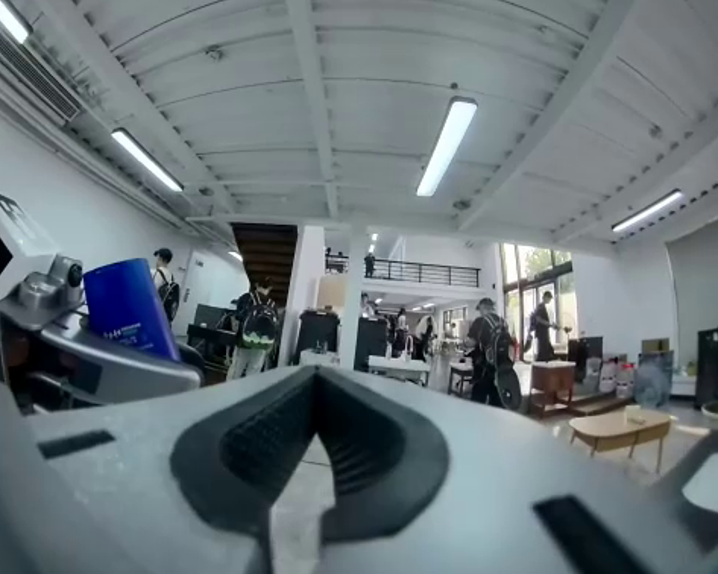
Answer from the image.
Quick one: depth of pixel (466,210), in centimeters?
296 cm
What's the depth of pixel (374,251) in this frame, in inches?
248 in
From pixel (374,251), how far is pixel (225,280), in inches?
158 in
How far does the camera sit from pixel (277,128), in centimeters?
175 cm
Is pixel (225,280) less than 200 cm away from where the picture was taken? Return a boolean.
false
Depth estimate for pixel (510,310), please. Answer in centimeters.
658 cm
